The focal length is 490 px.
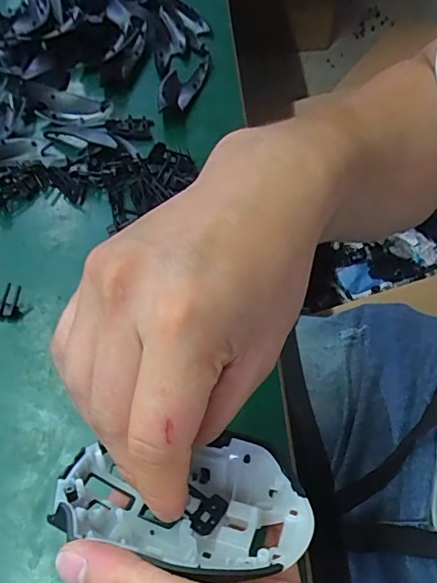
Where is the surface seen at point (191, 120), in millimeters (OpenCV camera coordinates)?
(-26, -153, 511)

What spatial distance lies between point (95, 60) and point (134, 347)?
45.3 centimetres

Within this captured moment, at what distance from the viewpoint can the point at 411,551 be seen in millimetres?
304

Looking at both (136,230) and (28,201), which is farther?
(28,201)

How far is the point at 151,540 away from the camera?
21.1 centimetres

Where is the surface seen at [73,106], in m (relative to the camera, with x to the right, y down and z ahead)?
(-0.137, -0.166, 0.516)

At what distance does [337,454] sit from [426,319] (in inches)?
6.14

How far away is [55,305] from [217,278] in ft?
0.835

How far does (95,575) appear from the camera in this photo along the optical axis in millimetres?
160

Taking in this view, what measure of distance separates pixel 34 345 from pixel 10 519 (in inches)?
5.12

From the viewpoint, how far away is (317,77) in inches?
66.74

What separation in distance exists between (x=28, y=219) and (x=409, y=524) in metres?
0.397

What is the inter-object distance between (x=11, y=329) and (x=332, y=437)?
282 mm

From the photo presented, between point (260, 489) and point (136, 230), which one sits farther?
point (260, 489)

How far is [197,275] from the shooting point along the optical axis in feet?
0.558

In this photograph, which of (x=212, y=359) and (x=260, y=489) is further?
(x=260, y=489)

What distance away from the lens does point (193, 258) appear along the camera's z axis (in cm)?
17.4

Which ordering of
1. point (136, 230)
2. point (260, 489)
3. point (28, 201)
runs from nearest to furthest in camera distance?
point (136, 230), point (260, 489), point (28, 201)

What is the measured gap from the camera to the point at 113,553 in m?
0.167

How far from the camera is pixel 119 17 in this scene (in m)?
0.575

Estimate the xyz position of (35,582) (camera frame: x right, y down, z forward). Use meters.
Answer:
(-0.113, 0.178, 0.267)

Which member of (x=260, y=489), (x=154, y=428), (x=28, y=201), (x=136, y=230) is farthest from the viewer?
(x=28, y=201)

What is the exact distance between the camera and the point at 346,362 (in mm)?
426
